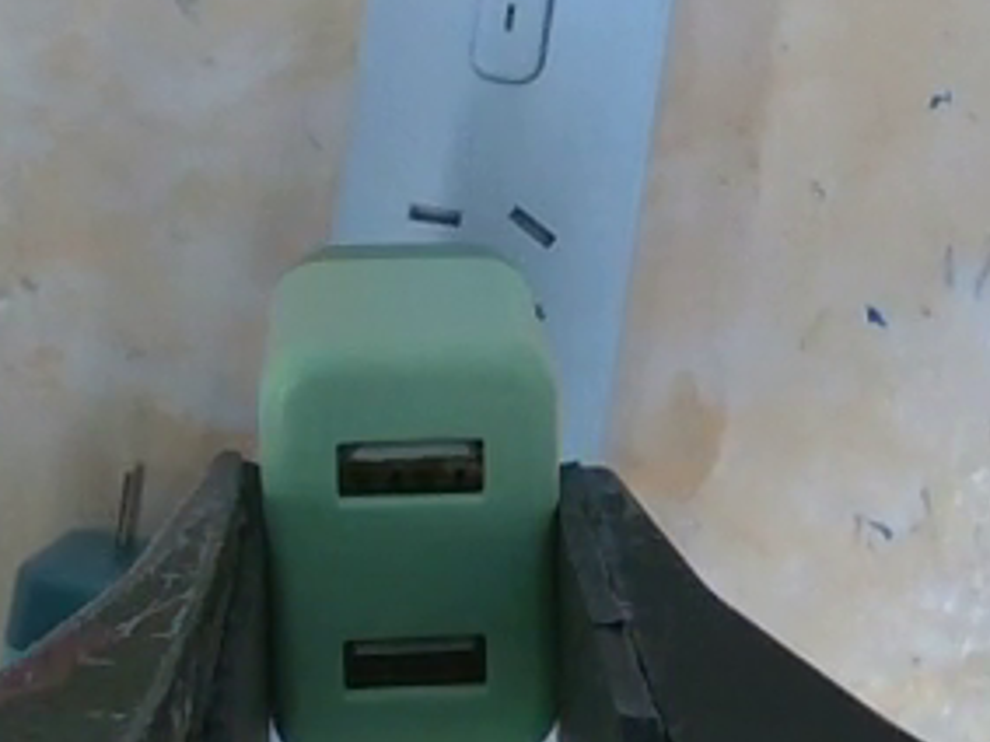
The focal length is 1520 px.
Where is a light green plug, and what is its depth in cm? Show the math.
Location: (411, 397)
Endpoints: (267, 509), (554, 509)
Size in the image = 554 − 267 = 287 px
Real size ≈ 2.4 cm
Distance from the camera = focal length × real size / size in the image = 1520 × 2.4 / 287 = 12.7 cm
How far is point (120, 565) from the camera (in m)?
0.244
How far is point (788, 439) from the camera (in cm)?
24.5
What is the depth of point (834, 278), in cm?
24.2
